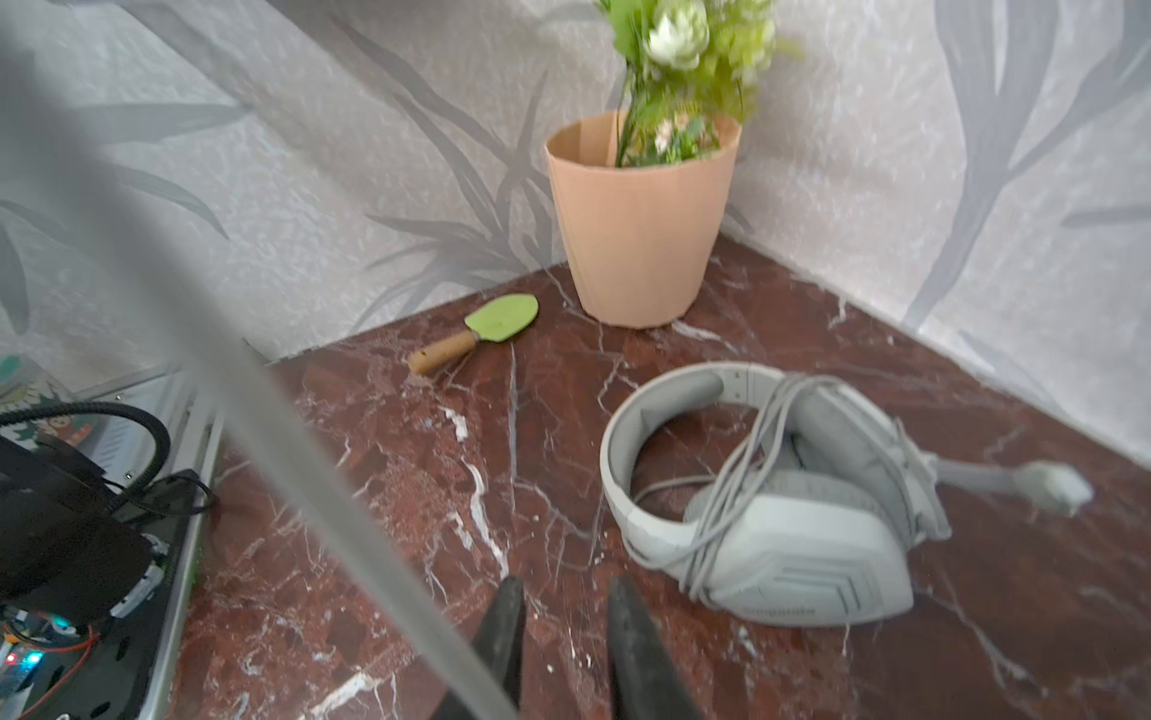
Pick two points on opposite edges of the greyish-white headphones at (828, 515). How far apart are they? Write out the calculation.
True size ≈ 13.8 cm
Edge pixels: (787, 625), (871, 403)
Size in pixels = √((871 - 787)² + (625 - 403)²) = 237 px
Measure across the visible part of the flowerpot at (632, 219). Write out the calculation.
True size ≈ 16.8 cm
Edge pixels: (557, 216), (720, 224)
Size in pixels = √((720 - 557)² + (224 - 216)²) = 163 px
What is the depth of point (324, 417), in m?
0.444
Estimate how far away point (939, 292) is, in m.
0.433
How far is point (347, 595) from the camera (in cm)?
30.8
